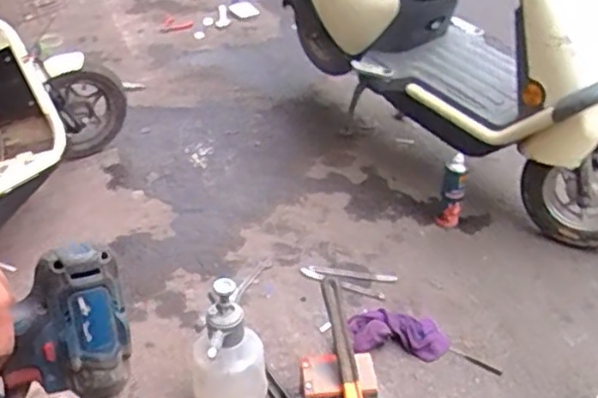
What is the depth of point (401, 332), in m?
1.527
